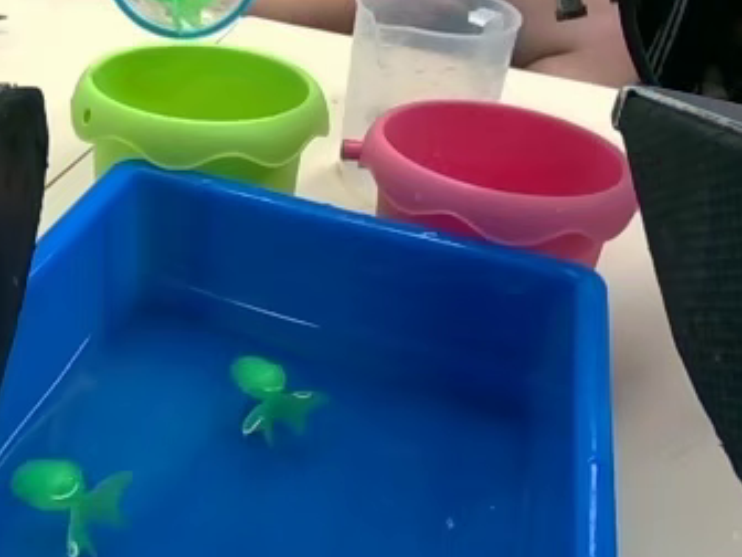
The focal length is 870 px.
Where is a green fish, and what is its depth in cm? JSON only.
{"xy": [49, 485], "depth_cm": 26.6}
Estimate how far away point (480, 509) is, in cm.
29.2
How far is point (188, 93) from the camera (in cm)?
43.2
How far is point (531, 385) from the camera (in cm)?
32.1
